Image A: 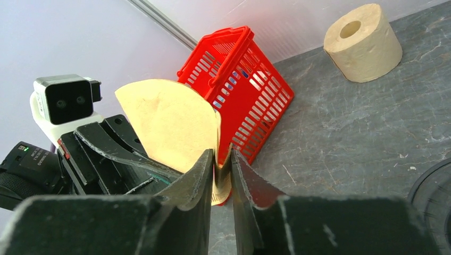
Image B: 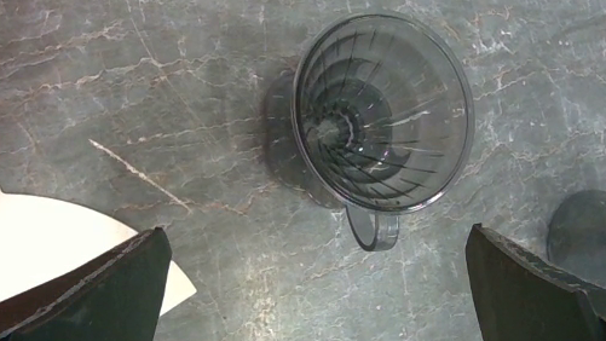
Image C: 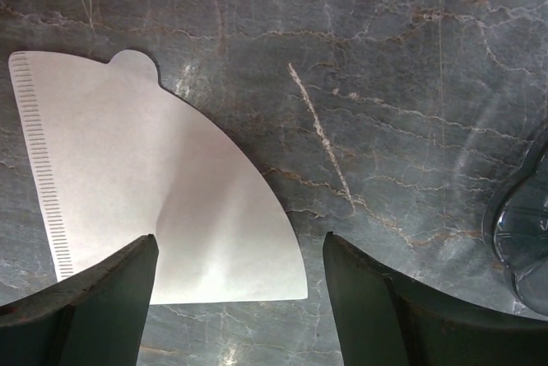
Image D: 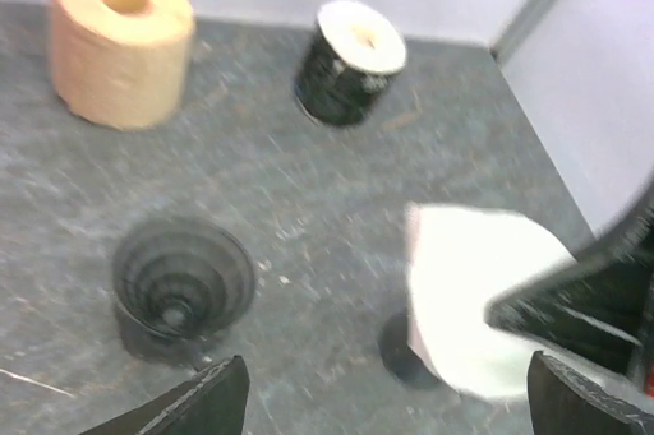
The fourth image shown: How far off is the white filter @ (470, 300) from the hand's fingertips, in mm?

104

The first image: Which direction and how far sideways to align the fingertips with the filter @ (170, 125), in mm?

38 left

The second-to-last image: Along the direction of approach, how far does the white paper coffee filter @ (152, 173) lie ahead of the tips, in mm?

23

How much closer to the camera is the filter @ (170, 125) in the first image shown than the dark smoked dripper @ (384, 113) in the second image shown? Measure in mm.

149

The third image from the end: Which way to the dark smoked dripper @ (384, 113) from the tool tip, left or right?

right

